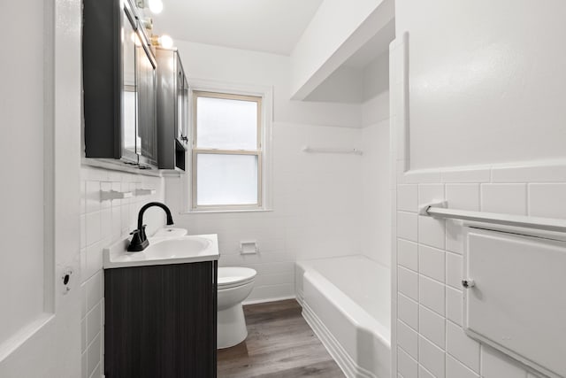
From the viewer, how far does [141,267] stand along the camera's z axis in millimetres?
1260

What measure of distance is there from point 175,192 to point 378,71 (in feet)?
7.56

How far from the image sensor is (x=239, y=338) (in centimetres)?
194

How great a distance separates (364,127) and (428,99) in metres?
1.92

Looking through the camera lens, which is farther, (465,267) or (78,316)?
(465,267)

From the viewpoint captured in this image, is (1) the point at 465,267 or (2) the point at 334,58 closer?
(1) the point at 465,267

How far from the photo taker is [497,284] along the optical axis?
76 cm

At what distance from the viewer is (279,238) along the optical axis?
267 cm

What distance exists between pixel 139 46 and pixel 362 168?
91.0 inches

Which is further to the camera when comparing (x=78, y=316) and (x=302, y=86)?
(x=302, y=86)

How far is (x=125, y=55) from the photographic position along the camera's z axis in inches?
39.5

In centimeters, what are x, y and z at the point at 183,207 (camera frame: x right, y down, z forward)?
(-93, 17, 246)

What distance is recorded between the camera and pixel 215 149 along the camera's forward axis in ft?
8.57

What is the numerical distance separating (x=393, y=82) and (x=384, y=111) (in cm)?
149

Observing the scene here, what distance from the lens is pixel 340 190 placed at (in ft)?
9.34

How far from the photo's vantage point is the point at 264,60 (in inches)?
105

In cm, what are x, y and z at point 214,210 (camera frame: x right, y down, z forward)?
(-68, 21, 259)

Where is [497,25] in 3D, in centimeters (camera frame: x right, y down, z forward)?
(63, -48, 77)

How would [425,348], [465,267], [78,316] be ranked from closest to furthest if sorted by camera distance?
1. [78,316]
2. [465,267]
3. [425,348]

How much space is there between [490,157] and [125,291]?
1.56 m

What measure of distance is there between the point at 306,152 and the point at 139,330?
2050 millimetres

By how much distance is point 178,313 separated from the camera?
1.30 m

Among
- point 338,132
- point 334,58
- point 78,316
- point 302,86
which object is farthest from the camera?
point 338,132
